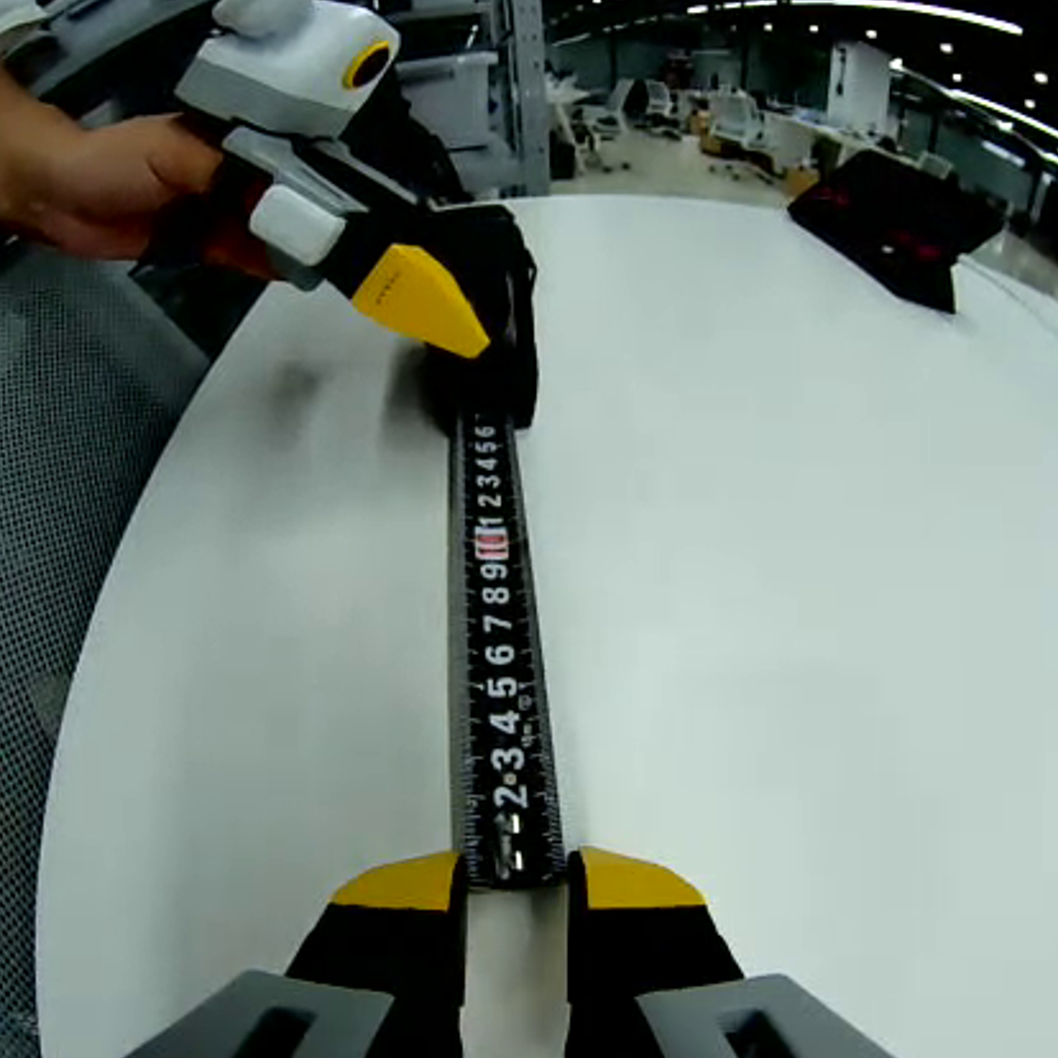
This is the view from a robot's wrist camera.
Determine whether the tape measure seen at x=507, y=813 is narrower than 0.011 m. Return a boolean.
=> False
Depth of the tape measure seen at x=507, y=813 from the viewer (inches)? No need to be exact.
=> Maybe 4 in.
